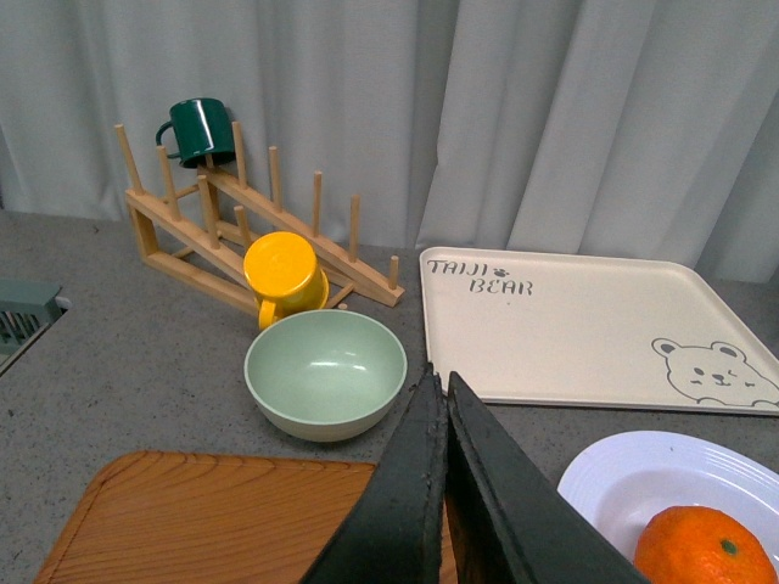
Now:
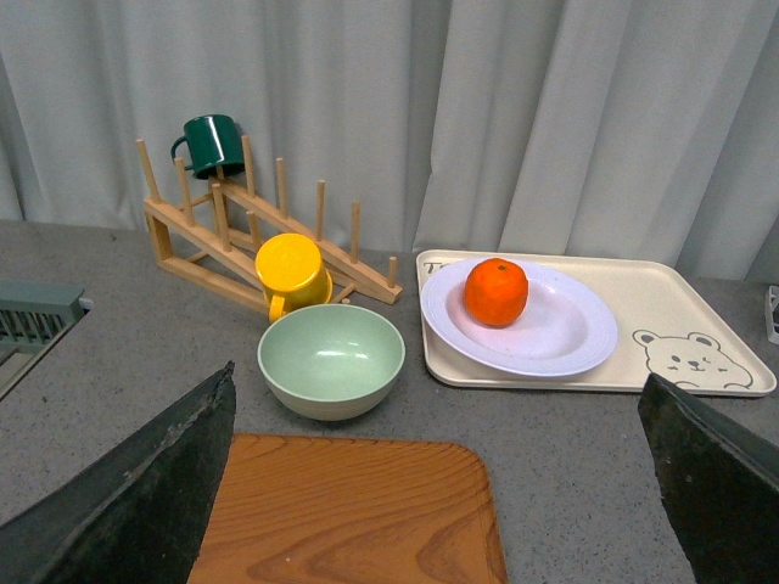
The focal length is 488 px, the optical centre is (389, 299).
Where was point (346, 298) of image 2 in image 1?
[343, 302]
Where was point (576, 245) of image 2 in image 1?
[590, 243]
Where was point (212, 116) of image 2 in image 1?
[200, 99]
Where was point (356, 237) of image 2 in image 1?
[355, 234]
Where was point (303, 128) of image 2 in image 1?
[299, 114]
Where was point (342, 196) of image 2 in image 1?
[341, 188]
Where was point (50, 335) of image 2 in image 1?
[26, 335]
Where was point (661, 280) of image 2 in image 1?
[680, 282]
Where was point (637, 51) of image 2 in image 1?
[666, 34]
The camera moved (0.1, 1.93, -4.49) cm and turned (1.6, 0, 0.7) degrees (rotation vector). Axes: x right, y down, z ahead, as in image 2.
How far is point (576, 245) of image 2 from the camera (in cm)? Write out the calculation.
In image 1: (590, 243)
Lens distortion: small
Corrected for the turn = (590, 243) rotated by (-1.6, 0, -0.7) degrees = (589, 254)
Parallax in x = 589 - 576 = 13 px
Pixels from centre = 589 - 389 = 200 px
Depth = (focal length * move right - pixels from centre * move ahead) / parallax = (488 * 0.1 - 200 * (-4.49)) / 13 = (48.8 - (-898)) / 13 = 946.8 / 13 = 72.8 cm
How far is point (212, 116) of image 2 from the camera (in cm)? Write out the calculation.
In image 1: (200, 99)
Lens distortion: small
Corrected for the turn = (200, 99) rotated by (-1.6, 0, -0.7) degrees = (200, 117)
Parallax in x = 200 - 212 = -12 px
Pixels from centre = 200 - 389 = -189 px
Depth = (focal length * move right - pixels from centre * move ahead) / parallax = (488 * 0.1 - (-189) * (-4.49)) / (-12) = (48.8 - 848.61) / (-12) = -799.81 / (-12) = 66.7 cm
